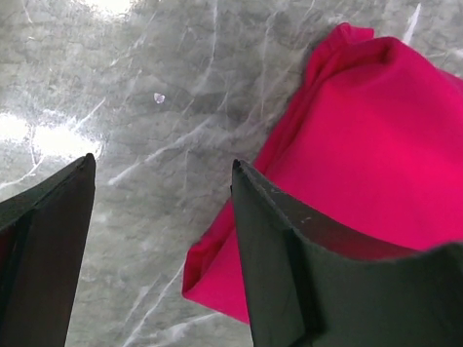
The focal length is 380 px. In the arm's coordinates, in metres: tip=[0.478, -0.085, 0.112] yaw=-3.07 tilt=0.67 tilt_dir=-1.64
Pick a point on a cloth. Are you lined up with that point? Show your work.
Cloth: at (379, 142)
Where the gripper would land if it went straight down: (153, 116)
Gap right in the picture: about 0.133 m
Gap up in the picture: about -0.011 m
Picture right, in the arm's axes = (cos(yaw), sin(yaw)) = (cos(-3.07), sin(-3.07)) = (-0.997, -0.072)
Picture up, in the arm's axes = (-sin(yaw), cos(yaw)) = (0.072, -0.997)
Move = gap right * picture right + gap up * picture up = 0.133 * (-0.997, -0.072) + (-0.011) * (0.072, -0.997) = (-0.133, 0.001) m
Goal = tip + move = (0.478, -0.085) + (-0.133, 0.001) = (0.345, -0.084) m
Distance to move = sqrt((-0.133)^2 + 0.001^2) = 0.133 m
Lined up (within 0.02 m)? 0.133 >= 0.02, so no
